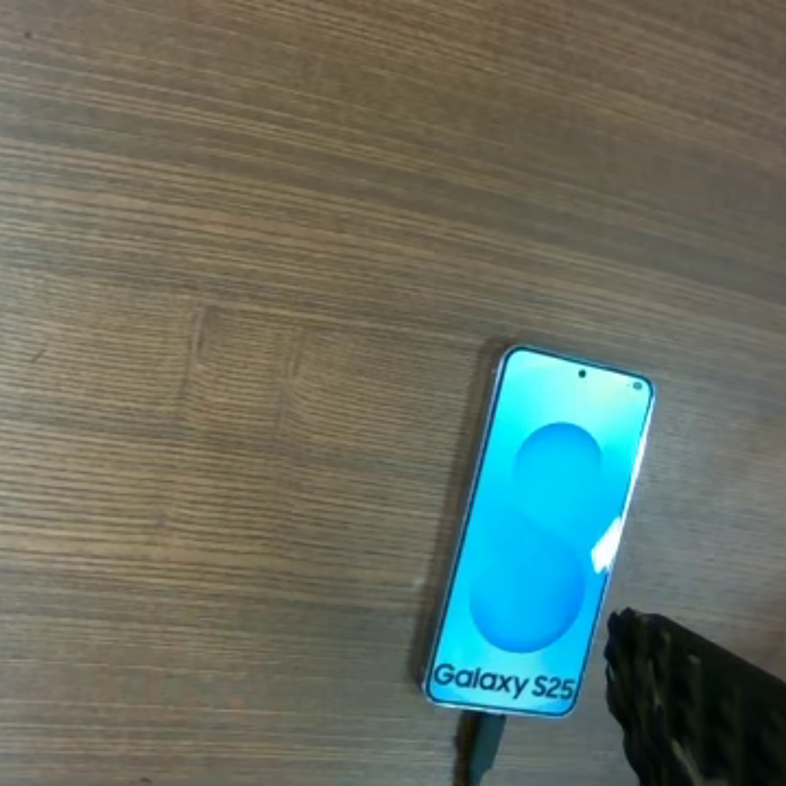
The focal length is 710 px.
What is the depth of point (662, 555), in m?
0.307
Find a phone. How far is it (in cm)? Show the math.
Position in the image: (568, 405)
Edge pixels: (499, 709), (581, 361)
Apparent size = √((581 − 499)² + (709 − 361)²) = 358 px
Real size ≈ 14.4 cm
Distance from the camera = focal length × real size / apparent size = 710 × 14.4 / 358 = 28.6 cm
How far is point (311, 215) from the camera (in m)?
0.260
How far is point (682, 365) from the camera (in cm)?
30.1
